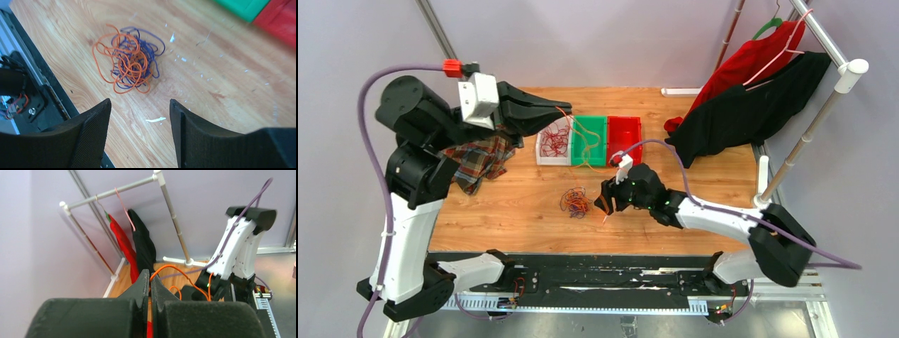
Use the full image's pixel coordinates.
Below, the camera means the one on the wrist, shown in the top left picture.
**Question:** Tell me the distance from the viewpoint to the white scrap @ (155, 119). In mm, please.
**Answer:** 243 millimetres

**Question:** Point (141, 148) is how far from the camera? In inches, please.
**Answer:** 9.7 inches

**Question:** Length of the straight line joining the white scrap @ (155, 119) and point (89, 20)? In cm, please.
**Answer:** 25.5 centimetres

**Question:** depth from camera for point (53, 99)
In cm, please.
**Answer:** 33.7 centimetres

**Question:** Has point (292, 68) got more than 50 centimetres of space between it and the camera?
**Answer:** No

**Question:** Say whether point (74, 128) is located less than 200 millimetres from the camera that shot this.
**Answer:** Yes

